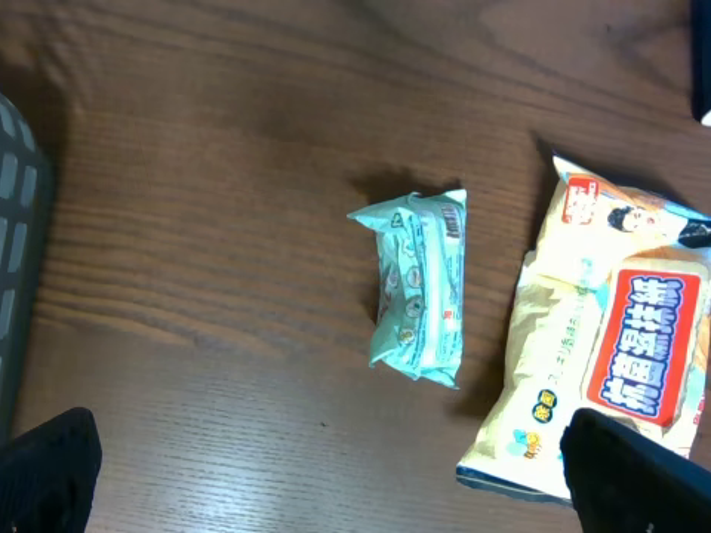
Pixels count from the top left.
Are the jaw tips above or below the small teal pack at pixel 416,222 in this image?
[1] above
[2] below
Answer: [2]
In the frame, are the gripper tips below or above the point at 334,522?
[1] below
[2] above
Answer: [2]
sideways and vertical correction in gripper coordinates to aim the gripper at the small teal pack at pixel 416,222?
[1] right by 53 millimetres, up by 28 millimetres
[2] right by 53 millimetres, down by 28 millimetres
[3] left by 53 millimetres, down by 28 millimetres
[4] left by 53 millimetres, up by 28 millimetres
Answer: [2]
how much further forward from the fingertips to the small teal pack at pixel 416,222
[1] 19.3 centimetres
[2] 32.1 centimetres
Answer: [1]
